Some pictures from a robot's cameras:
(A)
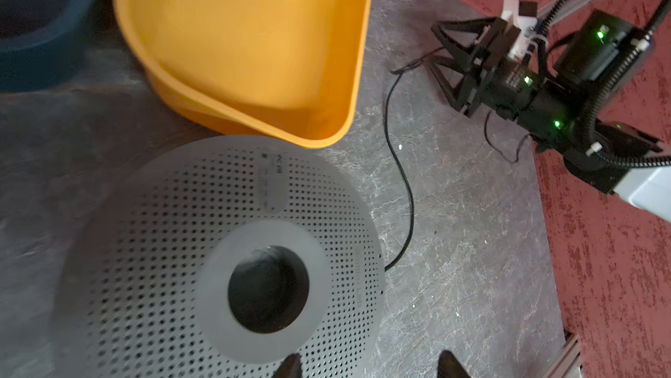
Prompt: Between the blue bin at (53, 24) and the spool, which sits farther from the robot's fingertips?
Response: The blue bin.

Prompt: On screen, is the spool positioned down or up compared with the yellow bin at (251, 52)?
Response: Down.

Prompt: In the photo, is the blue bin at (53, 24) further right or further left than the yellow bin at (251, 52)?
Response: Left.

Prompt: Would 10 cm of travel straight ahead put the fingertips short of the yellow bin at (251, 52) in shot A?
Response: Yes.

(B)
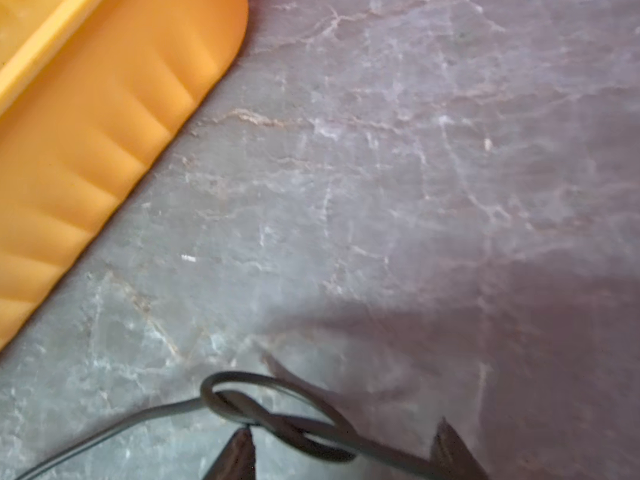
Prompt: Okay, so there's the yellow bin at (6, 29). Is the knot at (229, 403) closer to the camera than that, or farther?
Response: Closer.

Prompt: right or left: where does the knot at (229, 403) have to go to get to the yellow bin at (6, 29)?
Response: Left.

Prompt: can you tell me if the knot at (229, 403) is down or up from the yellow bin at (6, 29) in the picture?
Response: Down.

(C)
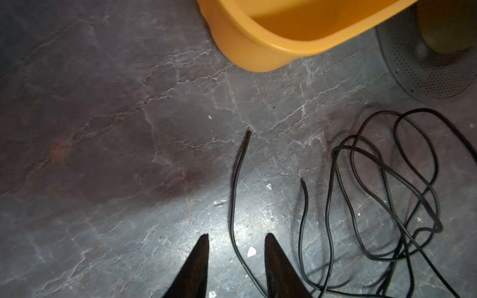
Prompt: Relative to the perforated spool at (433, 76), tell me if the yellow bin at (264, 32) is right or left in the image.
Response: Left.

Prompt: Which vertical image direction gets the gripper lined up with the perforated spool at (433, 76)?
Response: Up.

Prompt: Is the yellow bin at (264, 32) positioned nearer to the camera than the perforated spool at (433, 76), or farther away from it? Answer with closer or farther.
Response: Closer.

